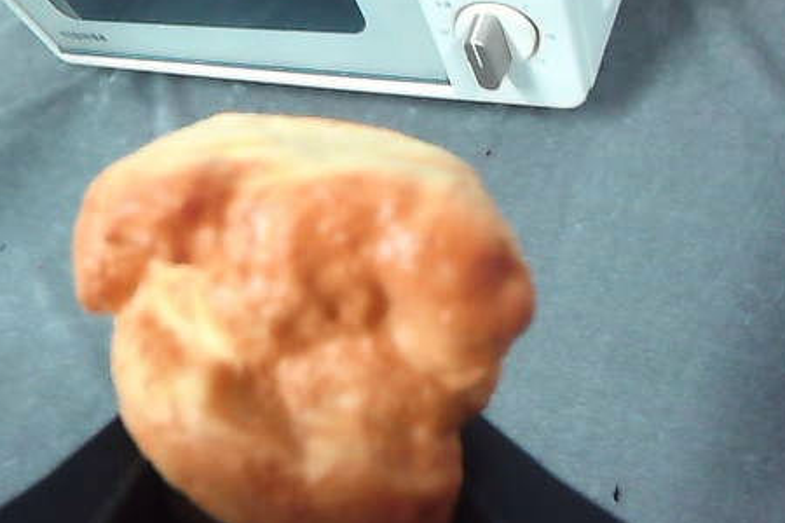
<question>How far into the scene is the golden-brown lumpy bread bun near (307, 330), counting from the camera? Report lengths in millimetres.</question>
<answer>76 millimetres</answer>
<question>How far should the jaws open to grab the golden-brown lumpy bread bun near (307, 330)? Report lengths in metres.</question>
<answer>0.05 metres</answer>
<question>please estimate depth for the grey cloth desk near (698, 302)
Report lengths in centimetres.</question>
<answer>33 centimetres</answer>
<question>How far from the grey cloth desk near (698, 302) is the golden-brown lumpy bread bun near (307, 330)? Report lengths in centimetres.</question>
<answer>30 centimetres</answer>
